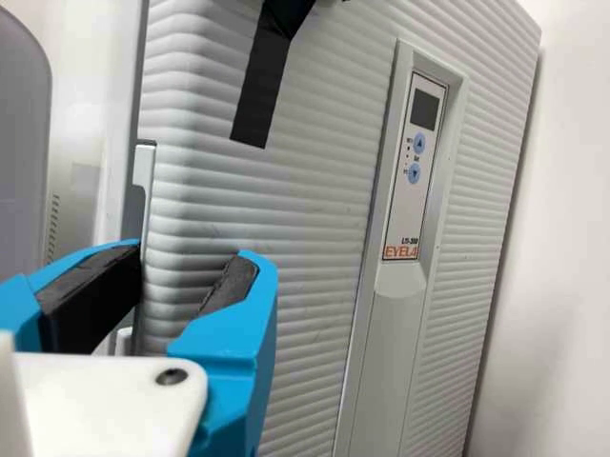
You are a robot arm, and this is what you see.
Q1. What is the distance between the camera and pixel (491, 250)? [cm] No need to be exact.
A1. About 36 cm

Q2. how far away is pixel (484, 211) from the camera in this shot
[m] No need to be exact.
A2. About 0.34 m

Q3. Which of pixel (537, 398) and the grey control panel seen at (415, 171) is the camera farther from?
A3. Pixel (537, 398)

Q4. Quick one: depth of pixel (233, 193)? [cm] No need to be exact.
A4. About 19 cm

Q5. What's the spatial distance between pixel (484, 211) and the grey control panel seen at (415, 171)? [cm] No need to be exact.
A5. About 10 cm

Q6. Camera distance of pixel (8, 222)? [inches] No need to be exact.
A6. About 8 in

